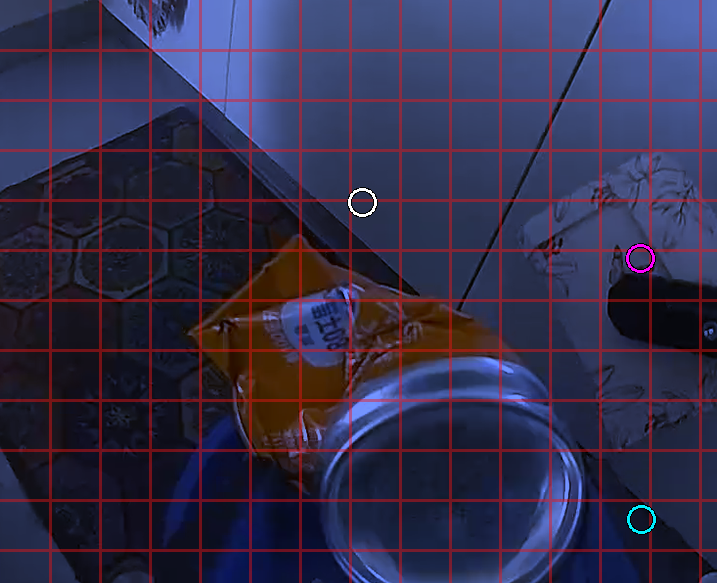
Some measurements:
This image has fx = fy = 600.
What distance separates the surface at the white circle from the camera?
65.1 centimetres.

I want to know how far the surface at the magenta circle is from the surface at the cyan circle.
8.9 centimetres.

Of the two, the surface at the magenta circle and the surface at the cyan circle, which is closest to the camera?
The surface at the cyan circle.

